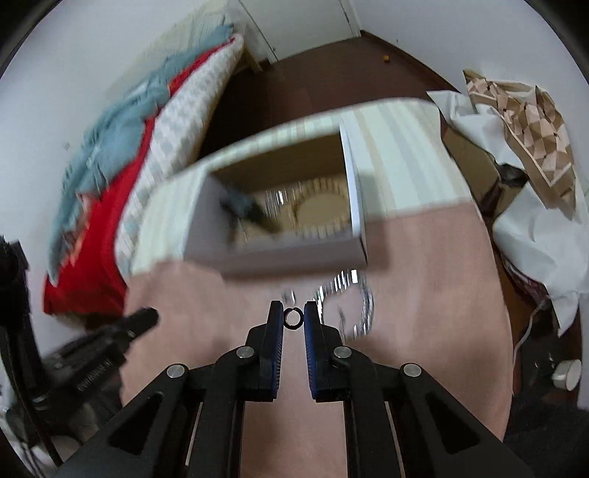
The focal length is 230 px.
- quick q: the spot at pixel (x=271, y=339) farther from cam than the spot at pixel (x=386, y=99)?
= no
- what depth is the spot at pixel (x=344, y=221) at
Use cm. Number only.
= 23.5
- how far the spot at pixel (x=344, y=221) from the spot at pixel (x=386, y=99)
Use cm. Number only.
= 107.3
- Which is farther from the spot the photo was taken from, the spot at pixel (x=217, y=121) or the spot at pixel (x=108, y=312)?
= spot at pixel (x=217, y=121)
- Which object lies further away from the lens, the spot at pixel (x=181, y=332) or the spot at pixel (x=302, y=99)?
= spot at pixel (x=302, y=99)
